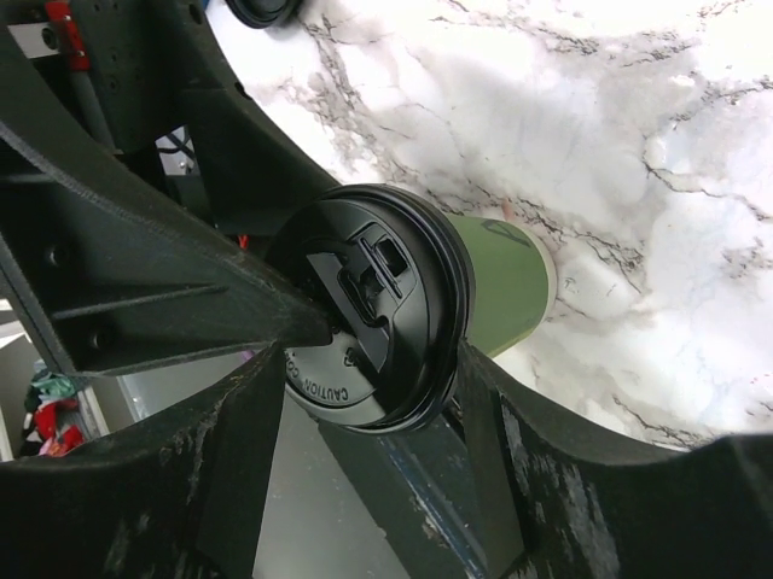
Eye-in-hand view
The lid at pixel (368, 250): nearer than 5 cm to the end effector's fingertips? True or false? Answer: true
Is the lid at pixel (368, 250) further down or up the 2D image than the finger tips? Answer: up
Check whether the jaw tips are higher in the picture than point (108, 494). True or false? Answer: true
